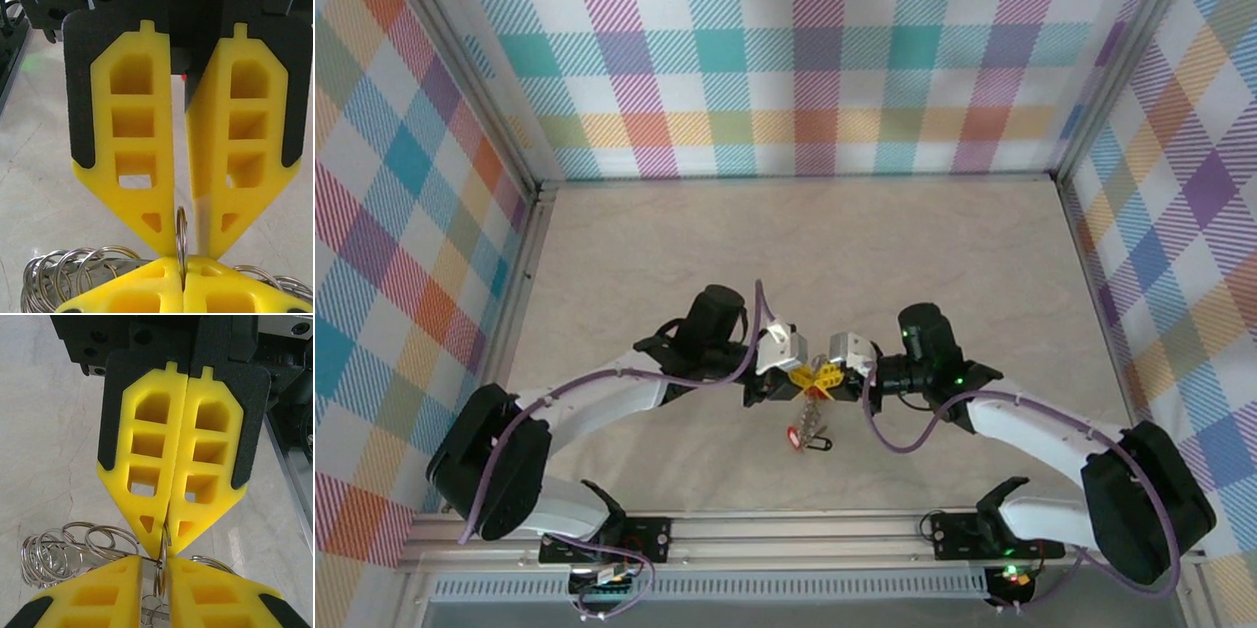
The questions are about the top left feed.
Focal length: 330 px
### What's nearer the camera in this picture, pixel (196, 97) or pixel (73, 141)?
pixel (73, 141)

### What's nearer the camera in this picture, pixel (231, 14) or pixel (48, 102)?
pixel (231, 14)

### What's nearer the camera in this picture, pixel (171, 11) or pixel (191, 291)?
pixel (191, 291)

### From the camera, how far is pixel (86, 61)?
roughly 8.2 cm

